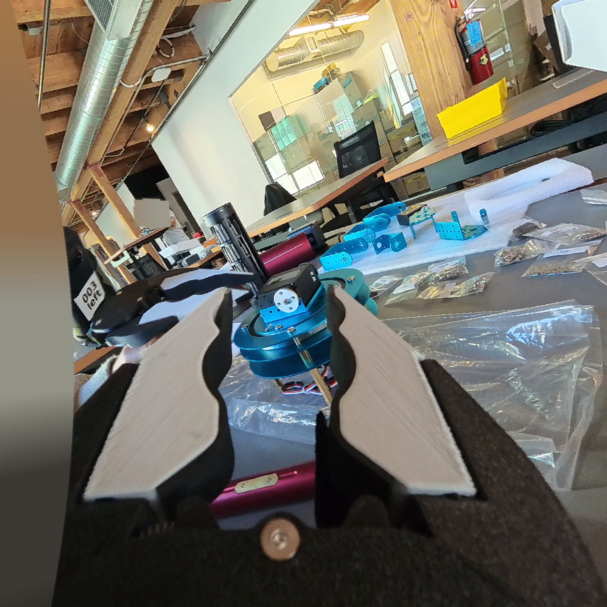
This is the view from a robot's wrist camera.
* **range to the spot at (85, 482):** 0.059 meters
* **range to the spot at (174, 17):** 4.566 meters
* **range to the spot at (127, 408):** 0.075 meters
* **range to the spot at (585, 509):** 0.137 meters
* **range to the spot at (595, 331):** 0.217 meters
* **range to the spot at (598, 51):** 0.454 meters
